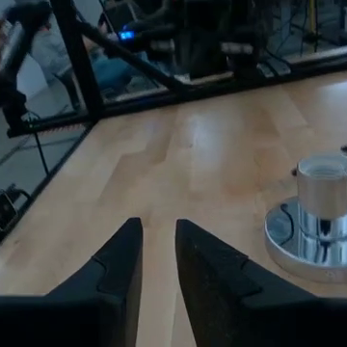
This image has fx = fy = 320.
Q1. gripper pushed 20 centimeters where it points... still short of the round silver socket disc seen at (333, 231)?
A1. no

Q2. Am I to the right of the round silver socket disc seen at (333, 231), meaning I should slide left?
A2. no

